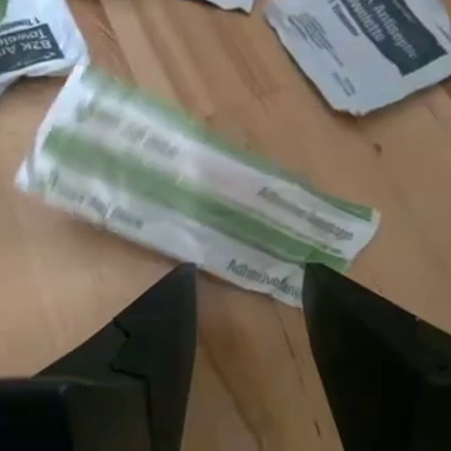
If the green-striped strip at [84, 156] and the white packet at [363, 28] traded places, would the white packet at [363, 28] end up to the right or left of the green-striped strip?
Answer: Left.
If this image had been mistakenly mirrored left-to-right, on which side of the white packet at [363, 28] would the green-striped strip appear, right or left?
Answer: Right.
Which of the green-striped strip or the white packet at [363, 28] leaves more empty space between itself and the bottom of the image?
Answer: The white packet.
